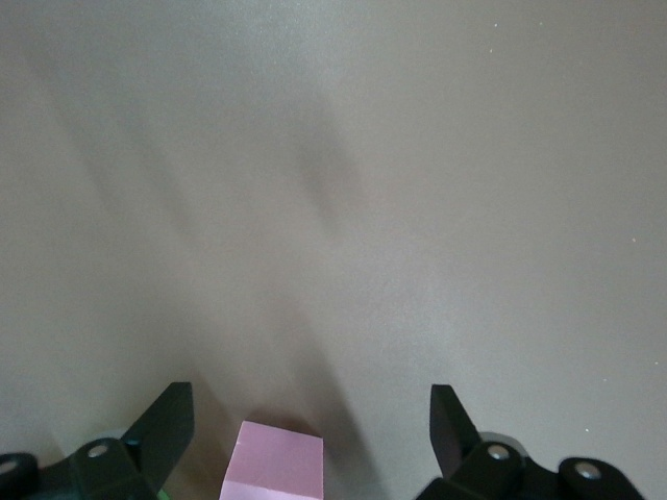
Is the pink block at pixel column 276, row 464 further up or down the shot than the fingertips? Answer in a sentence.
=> In the shot, the pink block at pixel column 276, row 464 appears further down.
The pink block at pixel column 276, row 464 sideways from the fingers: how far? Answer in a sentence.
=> The side offset from the fingertips to the pink block at pixel column 276, row 464 works out to 3.0 cm to the left.
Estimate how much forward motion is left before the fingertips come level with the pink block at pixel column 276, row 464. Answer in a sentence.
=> The remaining forward travel before the fingers are even with the pink block at pixel column 276, row 464 is 9.4 cm.
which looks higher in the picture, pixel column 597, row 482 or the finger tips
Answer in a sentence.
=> The finger tips are higher in the picture.
